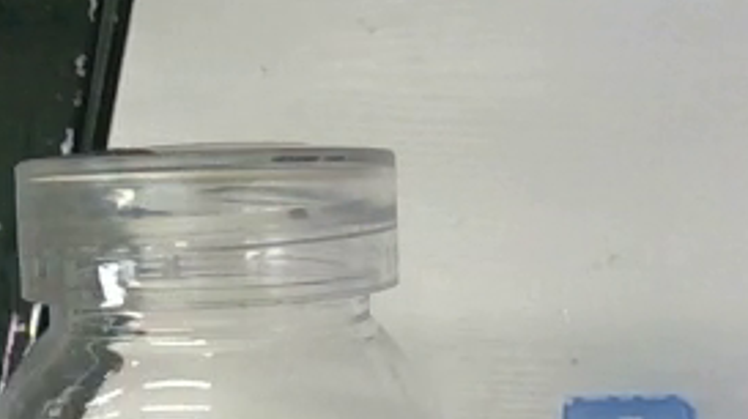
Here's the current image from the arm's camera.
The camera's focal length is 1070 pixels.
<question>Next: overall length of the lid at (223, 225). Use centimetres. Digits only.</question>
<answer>3.6</answer>
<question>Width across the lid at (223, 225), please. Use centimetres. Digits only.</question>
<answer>1.4</answer>
